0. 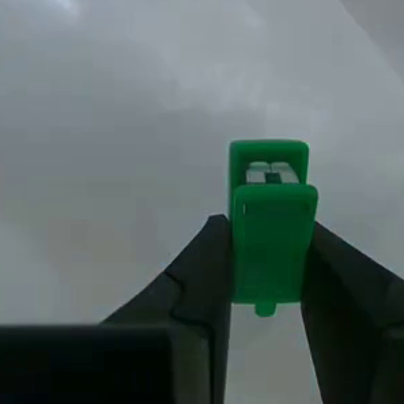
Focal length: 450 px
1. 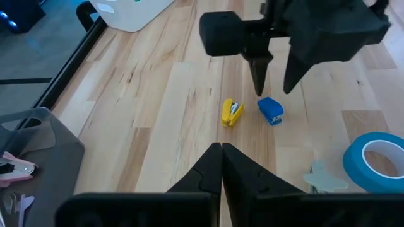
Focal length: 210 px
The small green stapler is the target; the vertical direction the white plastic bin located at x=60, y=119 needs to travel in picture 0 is down.
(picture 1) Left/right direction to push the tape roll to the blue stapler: left.
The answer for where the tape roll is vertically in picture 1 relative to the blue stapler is down.
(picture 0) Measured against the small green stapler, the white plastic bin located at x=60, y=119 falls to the left in the image.
